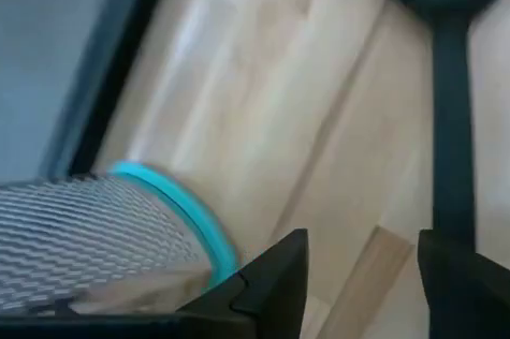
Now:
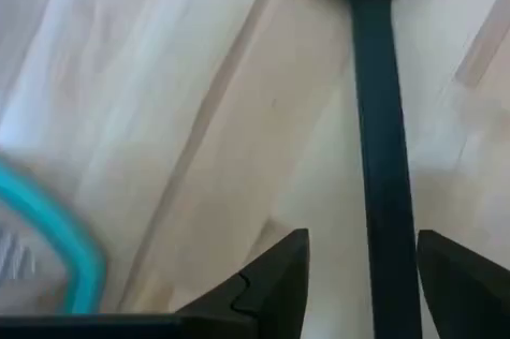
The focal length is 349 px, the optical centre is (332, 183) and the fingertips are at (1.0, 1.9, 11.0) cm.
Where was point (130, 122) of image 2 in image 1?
[263, 148]
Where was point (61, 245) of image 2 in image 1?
[208, 244]
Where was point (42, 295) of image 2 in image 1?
[191, 281]
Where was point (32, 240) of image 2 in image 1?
[191, 238]
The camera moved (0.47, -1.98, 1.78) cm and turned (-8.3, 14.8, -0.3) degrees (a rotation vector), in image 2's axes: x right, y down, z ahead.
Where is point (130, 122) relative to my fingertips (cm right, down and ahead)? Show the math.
Match in image 1: (263, 148)
Lens distortion: small
With the camera's turn undone = (263, 148) rotated by (8.3, -14.8, 0.3) degrees = (159, 89)
Parallax in y = 89 - 122 = -33 px
Pixels from centre = 89 - 183 = -94 px
Depth = (focal length × move down - pixels from centre × move ahead) / parallax = (349 × (-1.98) - (-94) × 1.78) / (-33) = (-691.02 - (-167.32)) / (-33) = -523.7 / (-33) = 15.9 cm
Right of the camera = (x - centre x) × depth / focal length = (130 - 332) × 15.9 / 349 = -9.2 cm
Down from the camera = (y - centre y) × depth / focal length = (122 - 183) × 15.9 / 349 = -2.8 cm
Offset = (right, down, depth) - fingertips = (-9.2, -2.8, 15.9) - (1.0, 1.9, 11.0) = (-10.2, -4.7, 4.9) cm
Between the fingers? no
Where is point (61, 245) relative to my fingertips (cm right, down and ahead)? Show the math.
Match in image 1: (208, 244)
Lens distortion: small
With the camera's turn undone = (208, 244) rotated by (8.3, -14.8, 0.3) degrees = (96, 196)
Parallax in y = 196 - 245 = -49 px
Pixels from centre = 196 - 183 = 13 px
Depth = (focal length × move down - pixels from centre × move ahead) / parallax = (349 × (-1.98) - 13 × 1.78) / (-49) = (-691.02 - 23.14) / (-49) = -714.16 / (-49) = 14.6 cm
Right of the camera ≈ -11.5 cm
Down from the camera ≈ 2.6 cm
Offset = (right, down, depth) - fingertips = (-11.5, 2.6, 14.6) - (1.0, 1.9, 11.0) = (-12.5, 0.7, 3.6) cm
Between the fingers? no
